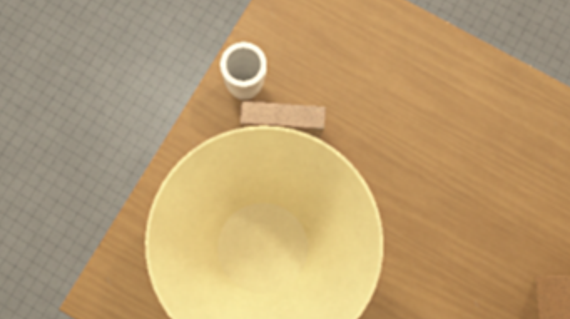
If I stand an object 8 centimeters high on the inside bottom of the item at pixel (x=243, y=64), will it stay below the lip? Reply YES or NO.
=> NO
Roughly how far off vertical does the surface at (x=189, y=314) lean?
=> 27 degrees
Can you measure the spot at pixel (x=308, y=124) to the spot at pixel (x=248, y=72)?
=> 10 centimeters
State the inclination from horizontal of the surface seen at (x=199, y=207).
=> 62 degrees
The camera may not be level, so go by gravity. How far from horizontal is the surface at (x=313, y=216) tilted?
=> 62 degrees
